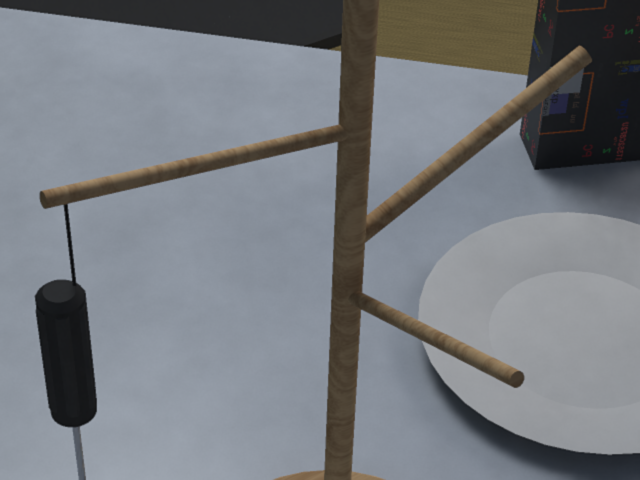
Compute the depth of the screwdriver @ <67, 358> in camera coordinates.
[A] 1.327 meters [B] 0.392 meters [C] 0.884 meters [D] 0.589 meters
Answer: D
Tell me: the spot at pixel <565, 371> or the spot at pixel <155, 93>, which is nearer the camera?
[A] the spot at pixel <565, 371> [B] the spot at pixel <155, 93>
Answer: A
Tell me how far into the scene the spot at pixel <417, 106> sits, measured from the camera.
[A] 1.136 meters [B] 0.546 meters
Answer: A
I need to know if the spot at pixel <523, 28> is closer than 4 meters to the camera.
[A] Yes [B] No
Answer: A
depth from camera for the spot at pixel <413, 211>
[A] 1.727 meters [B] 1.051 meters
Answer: B
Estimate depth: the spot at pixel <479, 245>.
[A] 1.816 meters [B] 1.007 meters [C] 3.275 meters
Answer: B
